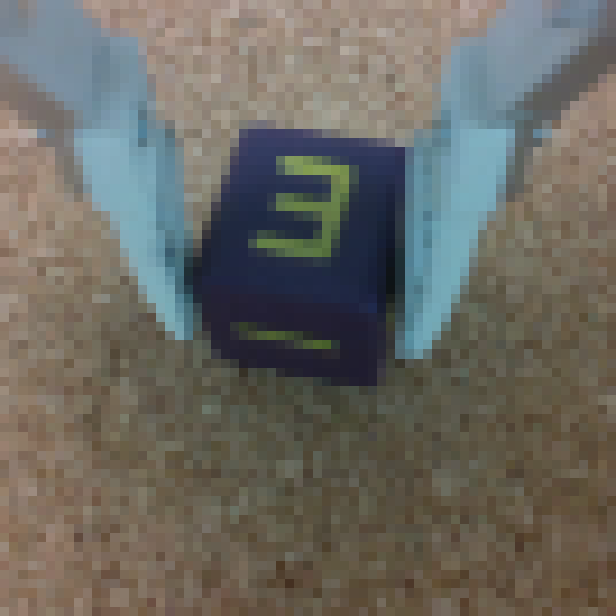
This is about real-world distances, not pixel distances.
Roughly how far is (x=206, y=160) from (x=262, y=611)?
0.103 meters

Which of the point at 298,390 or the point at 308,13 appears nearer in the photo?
the point at 298,390

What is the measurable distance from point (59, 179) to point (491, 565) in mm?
130

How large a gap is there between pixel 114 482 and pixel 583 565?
0.088 meters

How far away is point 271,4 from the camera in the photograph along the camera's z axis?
9.76 inches

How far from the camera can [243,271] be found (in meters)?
0.175

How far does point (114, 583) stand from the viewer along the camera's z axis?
17.9 centimetres

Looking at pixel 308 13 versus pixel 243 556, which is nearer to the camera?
pixel 243 556

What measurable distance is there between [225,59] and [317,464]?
0.357 feet

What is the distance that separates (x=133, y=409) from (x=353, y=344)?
0.048 m

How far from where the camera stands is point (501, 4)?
24.1 cm

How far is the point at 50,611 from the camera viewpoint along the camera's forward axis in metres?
0.178

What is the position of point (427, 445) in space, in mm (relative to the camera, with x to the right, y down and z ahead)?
(23, 27, 187)

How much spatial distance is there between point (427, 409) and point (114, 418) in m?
0.063

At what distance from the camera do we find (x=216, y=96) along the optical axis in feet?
0.771

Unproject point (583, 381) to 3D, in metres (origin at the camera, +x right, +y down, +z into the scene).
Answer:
(0.054, 0.014, 0.191)

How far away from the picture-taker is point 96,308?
209mm

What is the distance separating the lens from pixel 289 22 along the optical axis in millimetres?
244

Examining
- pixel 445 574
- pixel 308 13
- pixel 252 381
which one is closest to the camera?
pixel 445 574

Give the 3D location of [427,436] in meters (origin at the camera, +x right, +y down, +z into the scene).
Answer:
(0.023, 0.025, 0.188)

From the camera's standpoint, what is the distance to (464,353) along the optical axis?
7.71 inches

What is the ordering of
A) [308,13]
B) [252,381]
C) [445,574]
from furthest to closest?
1. [308,13]
2. [252,381]
3. [445,574]
